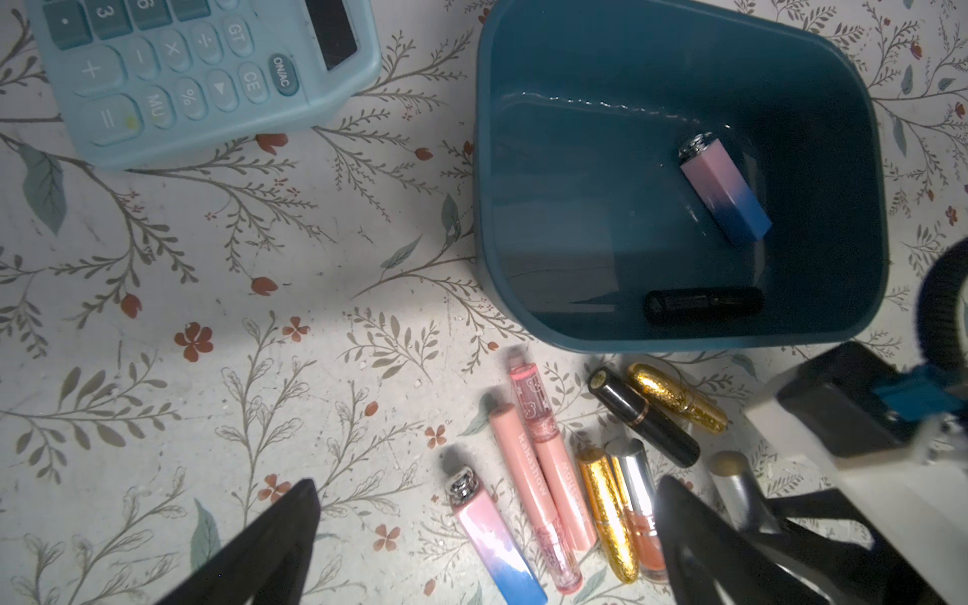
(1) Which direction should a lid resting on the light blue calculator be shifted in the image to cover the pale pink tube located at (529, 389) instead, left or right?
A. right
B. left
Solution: A
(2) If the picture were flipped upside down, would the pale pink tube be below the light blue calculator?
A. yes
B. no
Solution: B
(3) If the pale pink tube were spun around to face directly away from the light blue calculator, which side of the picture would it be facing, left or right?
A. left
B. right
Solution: B
